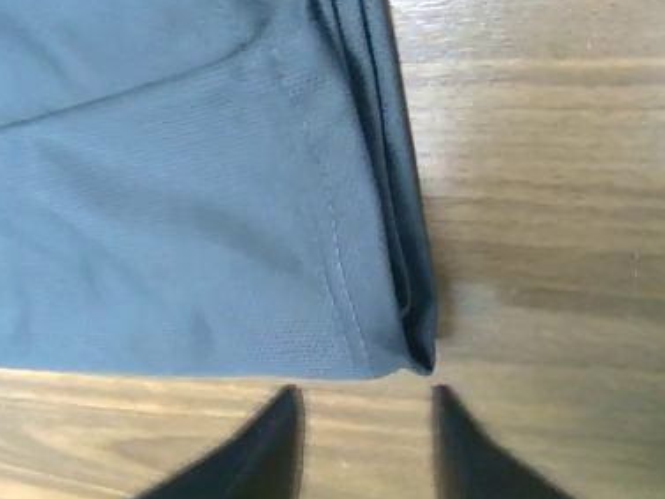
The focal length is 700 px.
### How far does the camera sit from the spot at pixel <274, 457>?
Around 4.7 inches

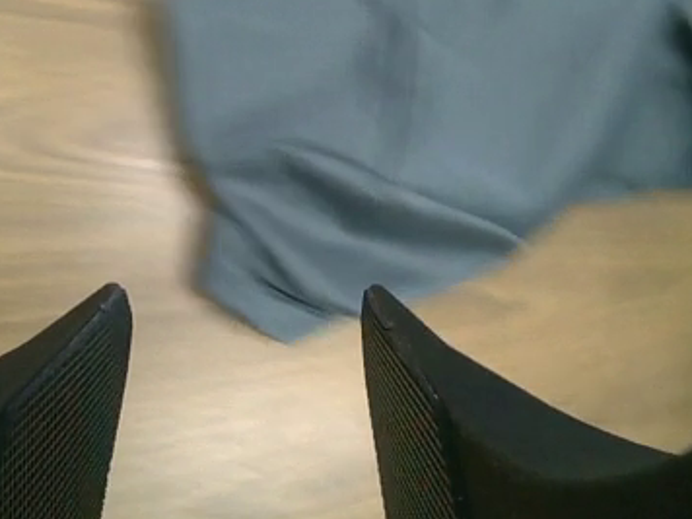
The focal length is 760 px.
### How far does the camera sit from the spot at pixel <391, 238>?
Around 12.1 inches

